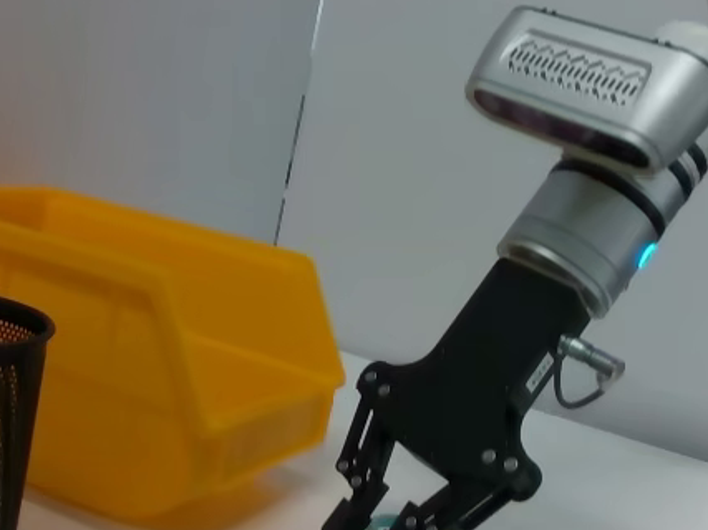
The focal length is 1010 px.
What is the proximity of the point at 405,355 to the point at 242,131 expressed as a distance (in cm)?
23.4

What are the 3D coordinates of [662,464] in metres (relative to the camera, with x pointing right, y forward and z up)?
(0.220, 0.727, -0.143)

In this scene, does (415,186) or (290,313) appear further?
(415,186)

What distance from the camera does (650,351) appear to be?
795 millimetres

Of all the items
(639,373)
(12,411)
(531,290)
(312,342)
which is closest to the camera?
(12,411)

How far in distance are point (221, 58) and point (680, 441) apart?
0.46 m

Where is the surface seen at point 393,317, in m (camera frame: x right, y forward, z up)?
(0.034, 0.863, -0.045)

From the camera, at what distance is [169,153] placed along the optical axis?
0.72 meters

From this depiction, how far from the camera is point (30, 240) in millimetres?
451

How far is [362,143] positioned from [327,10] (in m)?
0.12

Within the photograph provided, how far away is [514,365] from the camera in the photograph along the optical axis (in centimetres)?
41.3

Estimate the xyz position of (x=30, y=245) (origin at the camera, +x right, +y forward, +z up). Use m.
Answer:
(-0.144, 0.452, 0.009)

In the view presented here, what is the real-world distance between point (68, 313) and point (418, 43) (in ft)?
1.56

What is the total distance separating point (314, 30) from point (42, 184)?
1.103 ft

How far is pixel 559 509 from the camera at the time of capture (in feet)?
1.95

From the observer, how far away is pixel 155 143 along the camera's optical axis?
70.2cm

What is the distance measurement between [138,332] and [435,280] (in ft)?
1.46

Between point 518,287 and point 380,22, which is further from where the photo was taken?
point 380,22

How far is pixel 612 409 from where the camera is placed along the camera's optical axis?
0.81 meters

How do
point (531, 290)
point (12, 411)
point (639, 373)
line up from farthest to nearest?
point (639, 373), point (531, 290), point (12, 411)

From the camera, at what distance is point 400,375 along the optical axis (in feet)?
1.40

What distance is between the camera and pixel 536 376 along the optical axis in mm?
416

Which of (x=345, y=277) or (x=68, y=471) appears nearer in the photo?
(x=68, y=471)
